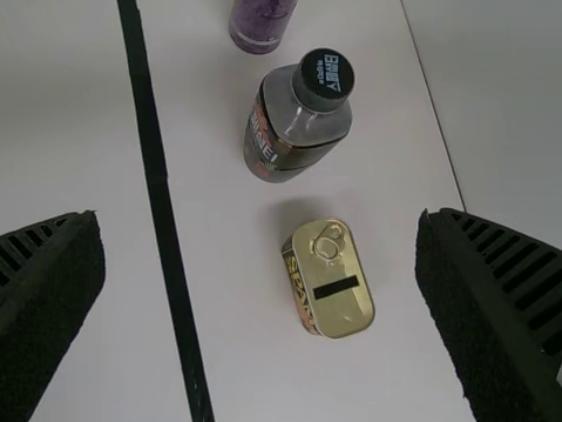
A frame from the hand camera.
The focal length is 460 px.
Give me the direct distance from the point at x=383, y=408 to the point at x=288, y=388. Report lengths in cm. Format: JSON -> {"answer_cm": 9.3}
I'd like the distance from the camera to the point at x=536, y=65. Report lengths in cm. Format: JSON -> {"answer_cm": 38.3}
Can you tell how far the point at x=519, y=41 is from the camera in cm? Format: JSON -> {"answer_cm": 39.5}
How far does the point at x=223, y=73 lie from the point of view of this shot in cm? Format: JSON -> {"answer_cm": 46.4}
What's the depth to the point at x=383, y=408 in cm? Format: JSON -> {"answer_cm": 42.9}
